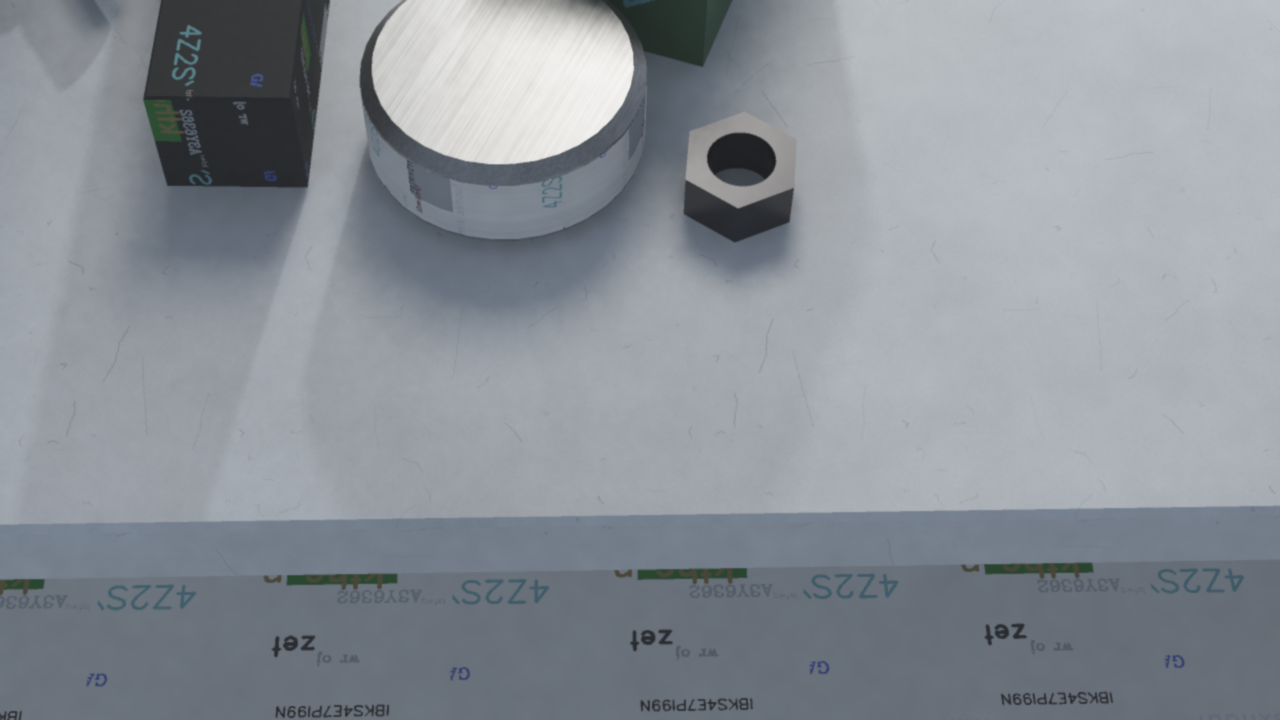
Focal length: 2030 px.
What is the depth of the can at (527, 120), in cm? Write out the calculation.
Real span ~ 8.2 cm
Opposite edges: (365, 120), (645, 120)
Span in the image = 645 - 365 = 280 px
Depth = focal length * real span / span in the image = 2030 * 8.2 / 280 = 59.5 cm
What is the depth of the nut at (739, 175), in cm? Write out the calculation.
Real span ~ 4.0 cm
Opposite edges: (734, 242), (745, 113)
Span in the image = sqrt((745 - 734)**2 + (242 - 113)**2) = 129 px
Depth = focal length * real span / span in the image = 2030 * 4.0 / 129 = 62.9 cm
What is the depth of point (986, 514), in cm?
55.7
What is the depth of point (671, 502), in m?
0.557
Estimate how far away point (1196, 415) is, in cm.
57.5
